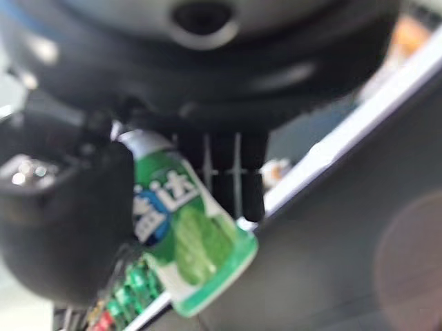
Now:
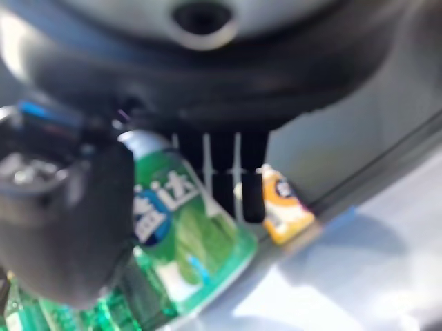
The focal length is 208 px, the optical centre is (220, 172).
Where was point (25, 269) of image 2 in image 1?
on the gripper
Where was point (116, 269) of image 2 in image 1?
on the gripper
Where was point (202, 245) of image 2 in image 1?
moved
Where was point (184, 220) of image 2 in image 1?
moved
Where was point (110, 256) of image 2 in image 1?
on the gripper
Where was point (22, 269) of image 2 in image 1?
on the gripper
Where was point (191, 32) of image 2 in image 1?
on the gripper
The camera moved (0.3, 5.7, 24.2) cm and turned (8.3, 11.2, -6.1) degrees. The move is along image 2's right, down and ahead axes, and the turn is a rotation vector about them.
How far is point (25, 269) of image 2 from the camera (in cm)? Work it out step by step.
In image 1: it moves with the camera, so can't triangulate
Estimated depth ≈ 5.3 cm
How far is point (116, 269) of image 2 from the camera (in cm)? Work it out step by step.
In image 1: it moves with the camera, so can't triangulate
Estimated depth ≈ 6.7 cm
